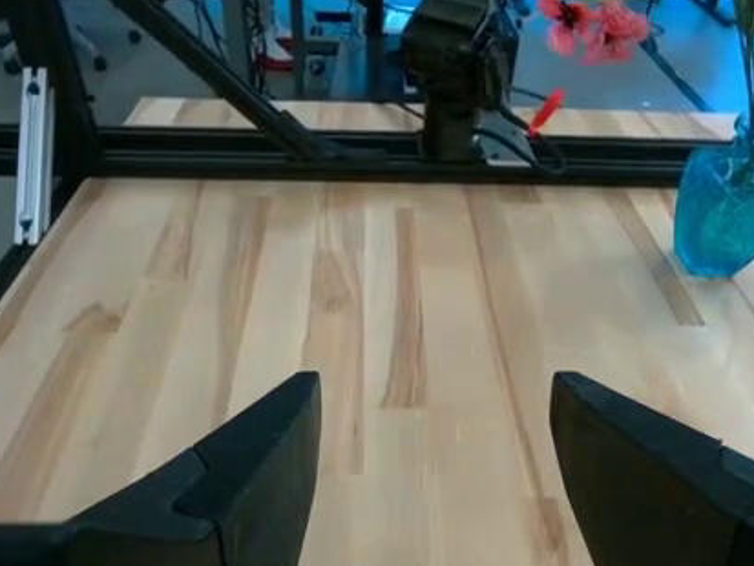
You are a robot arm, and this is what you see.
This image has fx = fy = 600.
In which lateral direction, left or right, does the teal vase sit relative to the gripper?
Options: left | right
right
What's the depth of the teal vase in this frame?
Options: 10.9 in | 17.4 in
17.4 in
